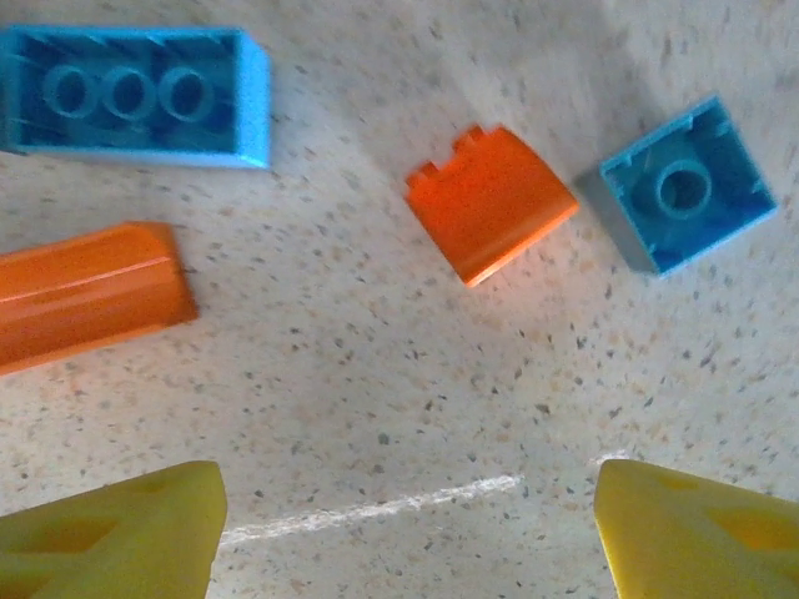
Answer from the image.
Moving sideways at a steady speed, the light blue plastic brick at [151, 96] would exit the picture quickest by heading which way, right or left? Answer: left
In top-left-origin pixel coordinates, is the y of the orange brick at [495, 199] minus the y of the light blue plastic brick at [151, 96] negative or positive? Answer: positive
If a visual-servo error is the orange brick at [495, 199]'s pixel position minus the light blue plastic brick at [151, 96]'s, does the x part of that error point right or left? Answer: right
